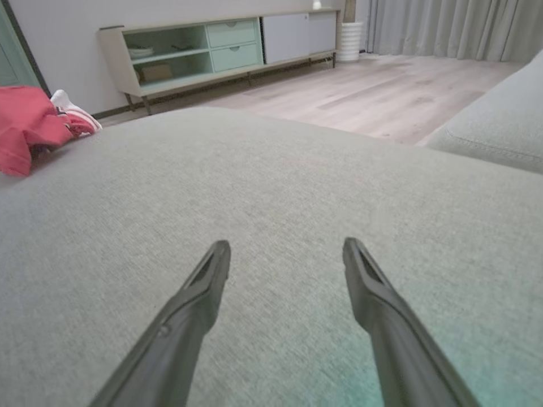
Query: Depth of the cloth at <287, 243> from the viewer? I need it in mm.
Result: 162mm.
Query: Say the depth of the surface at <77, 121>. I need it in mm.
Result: 426mm.
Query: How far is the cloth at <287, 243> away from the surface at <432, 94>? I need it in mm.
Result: 2072mm.
